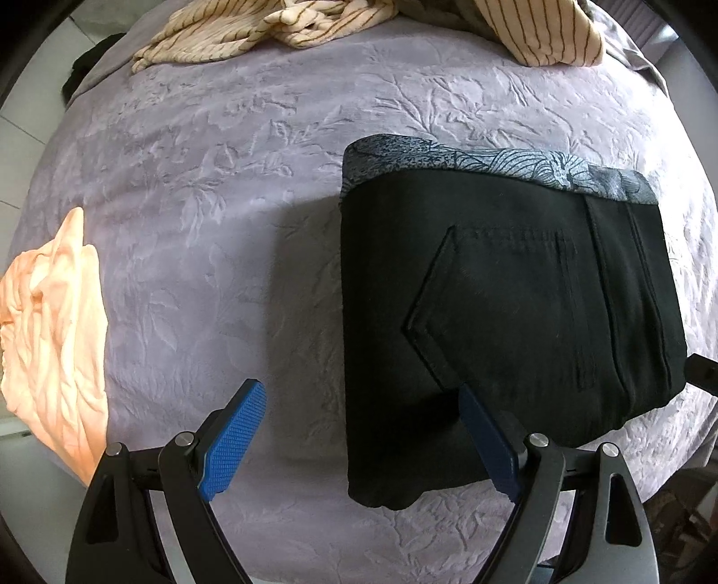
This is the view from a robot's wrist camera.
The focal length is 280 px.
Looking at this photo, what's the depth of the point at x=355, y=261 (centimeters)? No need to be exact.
Roughly 14 cm from the viewpoint.
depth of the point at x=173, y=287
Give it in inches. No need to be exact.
It's about 7 in away.
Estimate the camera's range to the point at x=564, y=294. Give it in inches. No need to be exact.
Approximately 5 in.
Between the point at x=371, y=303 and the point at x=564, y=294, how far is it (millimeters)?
~113 mm
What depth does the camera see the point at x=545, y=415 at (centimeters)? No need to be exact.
The point at x=545, y=415 sits about 12 cm away.
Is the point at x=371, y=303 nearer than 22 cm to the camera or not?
yes
